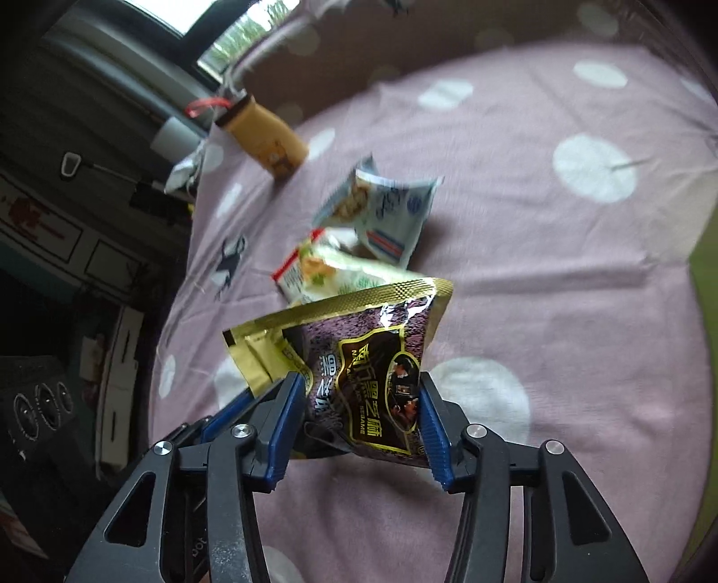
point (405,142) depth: 24 cm
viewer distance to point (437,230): 18 cm
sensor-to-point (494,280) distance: 14 cm
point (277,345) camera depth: 15 cm
